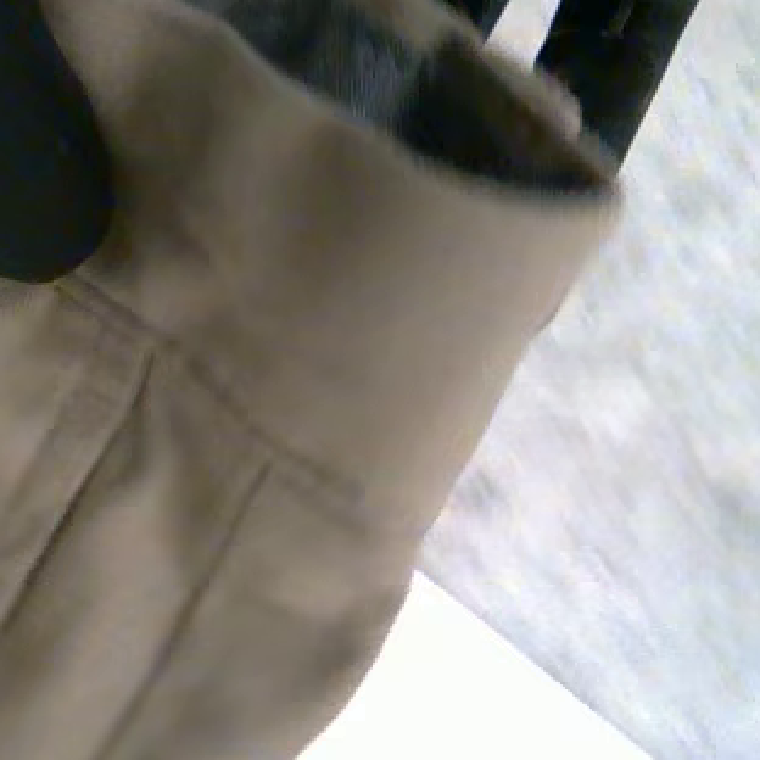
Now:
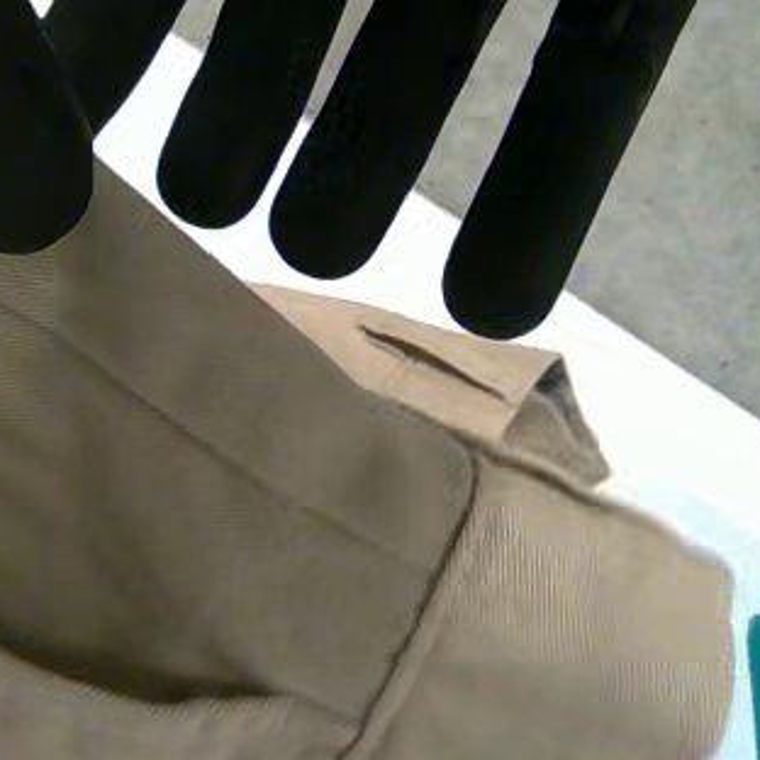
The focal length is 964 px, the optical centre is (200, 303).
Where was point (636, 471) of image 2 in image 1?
out of view
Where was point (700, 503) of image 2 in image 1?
out of view
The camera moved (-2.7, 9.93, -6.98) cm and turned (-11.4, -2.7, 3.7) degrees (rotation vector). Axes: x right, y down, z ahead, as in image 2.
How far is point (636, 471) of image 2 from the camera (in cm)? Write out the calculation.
In image 1: out of view, so can't triangulate
Depth by eye ≈ 51.6 cm
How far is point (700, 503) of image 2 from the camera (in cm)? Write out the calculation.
In image 1: out of view, so can't triangulate
Depth by eye ≈ 51.7 cm
